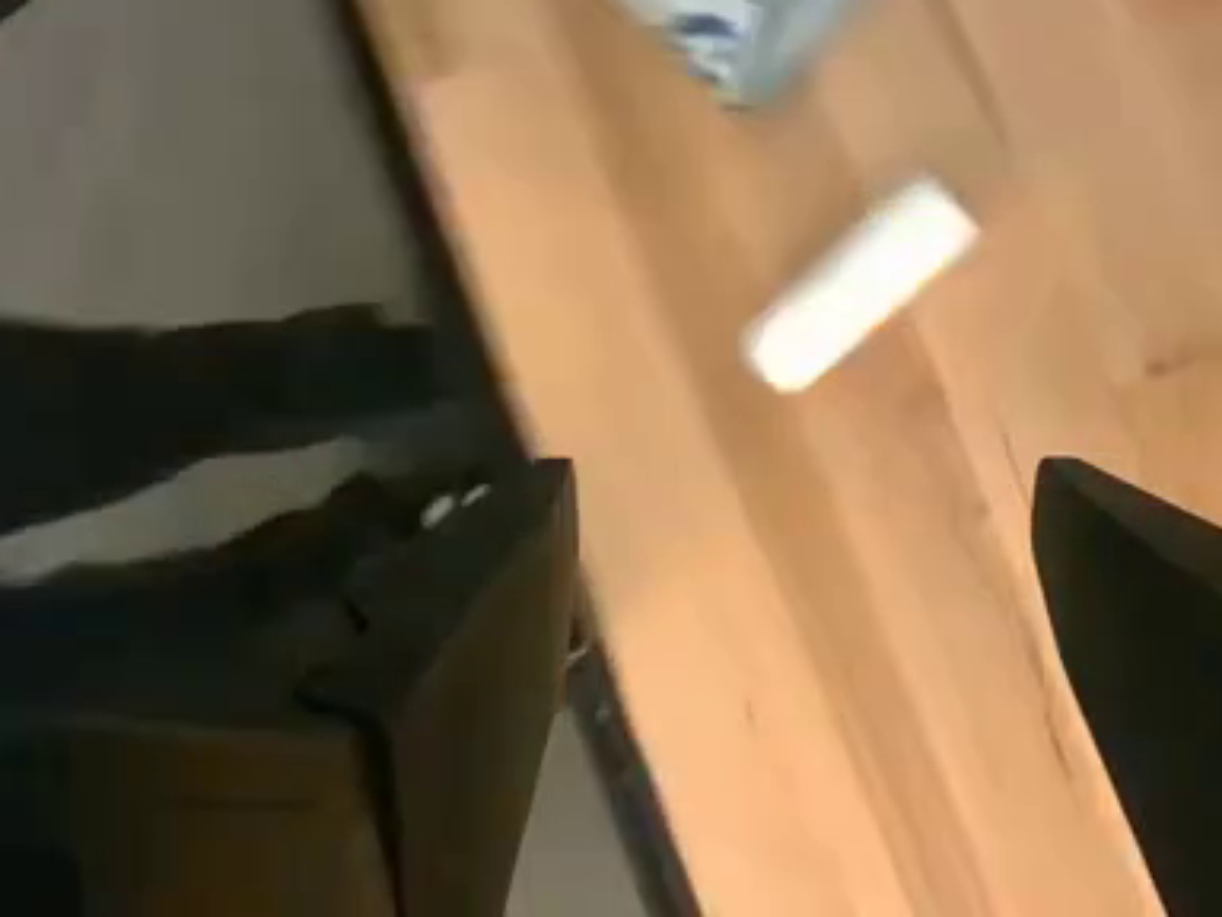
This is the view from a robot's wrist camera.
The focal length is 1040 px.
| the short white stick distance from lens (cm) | 30.7 |
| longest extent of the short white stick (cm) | 8.0 |
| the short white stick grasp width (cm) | 2.7 |
